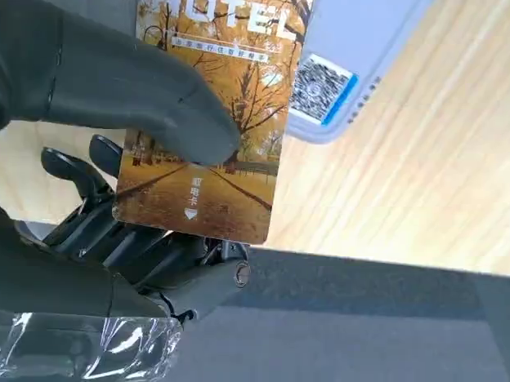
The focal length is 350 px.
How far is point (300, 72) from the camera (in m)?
0.123
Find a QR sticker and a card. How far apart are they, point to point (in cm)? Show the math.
QR sticker: at (323, 79), depth ≈ 12.6 cm
Card: at (234, 32), depth ≈ 11.1 cm
Gap in the image plane ≈ 3.4 cm
Depth gap = 12.6 − 11.1 = 1.5 cm
Straight-line distance = √(gap in the image plane² + depth gap²) = √(3.4² + 1.5²) = 3.7 cm
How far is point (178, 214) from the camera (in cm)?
12.1
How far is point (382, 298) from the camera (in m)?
1.651
